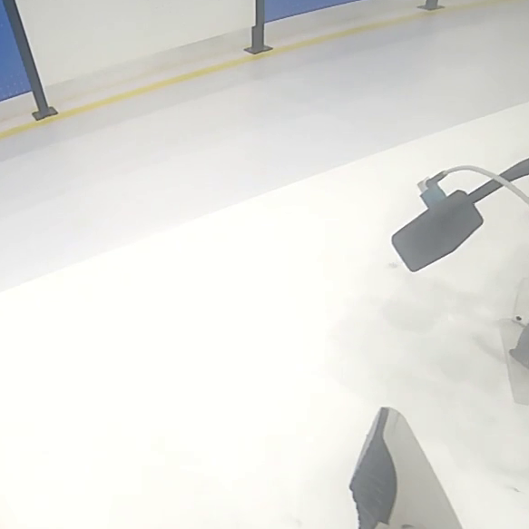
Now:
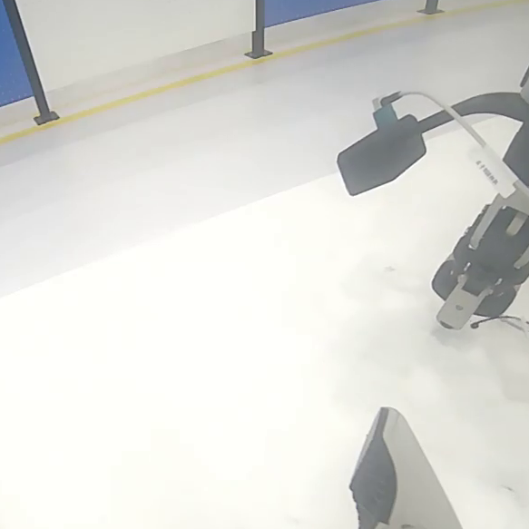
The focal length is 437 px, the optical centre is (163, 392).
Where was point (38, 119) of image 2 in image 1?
[36, 114]
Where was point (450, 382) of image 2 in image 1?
[451, 380]
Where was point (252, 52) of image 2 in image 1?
[252, 47]
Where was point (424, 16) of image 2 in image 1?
[424, 12]
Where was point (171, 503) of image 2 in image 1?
[171, 501]
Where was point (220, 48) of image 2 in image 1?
[220, 43]
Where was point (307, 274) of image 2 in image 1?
[307, 271]
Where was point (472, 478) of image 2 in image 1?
[473, 477]
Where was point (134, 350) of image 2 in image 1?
[134, 348]
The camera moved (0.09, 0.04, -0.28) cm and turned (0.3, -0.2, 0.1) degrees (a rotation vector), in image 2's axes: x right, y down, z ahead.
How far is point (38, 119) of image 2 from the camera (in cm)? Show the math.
Match in image 1: (36, 114)
Lens distortion: too large to triangulate
Depth ~ 253.9 cm
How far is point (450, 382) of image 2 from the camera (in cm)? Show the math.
Match in image 1: (451, 380)
Lens distortion: too large to triangulate
Depth ~ 33.6 cm
